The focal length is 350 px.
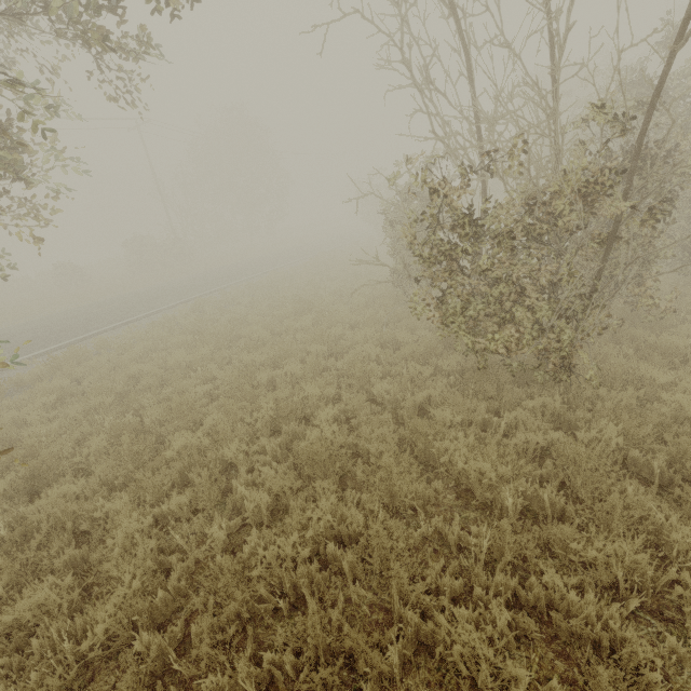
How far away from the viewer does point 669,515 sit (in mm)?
3629

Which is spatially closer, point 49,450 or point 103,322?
point 49,450

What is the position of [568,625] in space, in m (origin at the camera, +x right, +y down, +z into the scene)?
(1.86, 2.33, 2.88)

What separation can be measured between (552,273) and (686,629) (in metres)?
4.07

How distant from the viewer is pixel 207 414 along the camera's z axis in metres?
6.93

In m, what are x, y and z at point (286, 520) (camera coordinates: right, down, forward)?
(-0.65, 1.95, 3.84)

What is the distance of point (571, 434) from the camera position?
17.4 ft

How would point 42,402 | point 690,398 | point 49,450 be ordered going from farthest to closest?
1. point 42,402
2. point 49,450
3. point 690,398

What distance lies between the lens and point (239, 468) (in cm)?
530

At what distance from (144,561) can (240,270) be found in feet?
73.0

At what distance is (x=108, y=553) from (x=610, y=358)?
332 inches

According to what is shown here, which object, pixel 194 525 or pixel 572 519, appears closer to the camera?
pixel 572 519

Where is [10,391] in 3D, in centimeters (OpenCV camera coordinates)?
(-910, 125, 938)

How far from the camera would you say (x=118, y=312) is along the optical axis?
633 inches

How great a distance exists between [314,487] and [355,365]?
2715 millimetres

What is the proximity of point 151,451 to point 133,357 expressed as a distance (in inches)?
191

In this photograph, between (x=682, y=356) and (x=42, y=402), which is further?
(x=42, y=402)

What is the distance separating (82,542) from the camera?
459 cm

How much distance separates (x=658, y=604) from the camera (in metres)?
3.13

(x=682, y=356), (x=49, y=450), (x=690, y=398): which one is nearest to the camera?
(x=690, y=398)

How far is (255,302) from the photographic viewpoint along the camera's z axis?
45.9 feet

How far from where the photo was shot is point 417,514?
4.33 metres
